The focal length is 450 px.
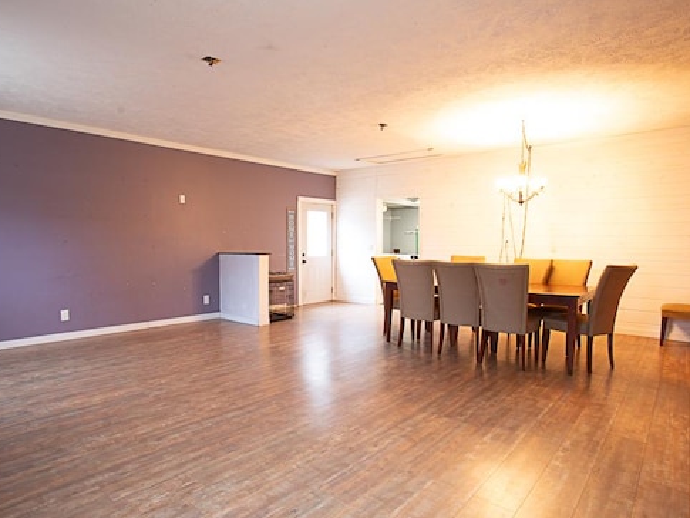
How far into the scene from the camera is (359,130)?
5.48 m

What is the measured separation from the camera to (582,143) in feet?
19.8

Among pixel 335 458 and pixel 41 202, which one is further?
pixel 41 202

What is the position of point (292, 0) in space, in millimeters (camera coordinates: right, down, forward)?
(-292, -1425, 2530)

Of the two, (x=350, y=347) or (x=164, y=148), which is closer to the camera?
(x=350, y=347)

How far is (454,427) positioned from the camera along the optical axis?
2807 mm

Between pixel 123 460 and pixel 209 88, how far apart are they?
10.0 feet

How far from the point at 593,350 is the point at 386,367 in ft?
8.15

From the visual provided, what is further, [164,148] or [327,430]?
[164,148]

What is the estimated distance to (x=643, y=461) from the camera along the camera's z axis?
7.82ft

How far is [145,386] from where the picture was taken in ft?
11.8

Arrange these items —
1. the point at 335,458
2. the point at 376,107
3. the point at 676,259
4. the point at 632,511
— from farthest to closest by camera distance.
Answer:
1. the point at 676,259
2. the point at 376,107
3. the point at 335,458
4. the point at 632,511

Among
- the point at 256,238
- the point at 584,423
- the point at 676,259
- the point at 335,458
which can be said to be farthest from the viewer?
the point at 256,238

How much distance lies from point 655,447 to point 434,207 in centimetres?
527

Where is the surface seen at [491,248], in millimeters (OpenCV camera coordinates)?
(2228, -156, 6838)

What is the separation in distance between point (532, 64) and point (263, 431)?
324 centimetres

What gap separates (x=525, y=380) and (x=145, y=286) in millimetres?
4815

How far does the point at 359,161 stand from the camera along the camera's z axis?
7.67 m

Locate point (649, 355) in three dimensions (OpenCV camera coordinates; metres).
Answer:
(3.20, 1.01, 4.68)

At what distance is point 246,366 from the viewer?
13.7 ft

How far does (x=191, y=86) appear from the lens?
3921 mm

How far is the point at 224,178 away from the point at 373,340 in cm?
354

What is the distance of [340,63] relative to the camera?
3412 mm
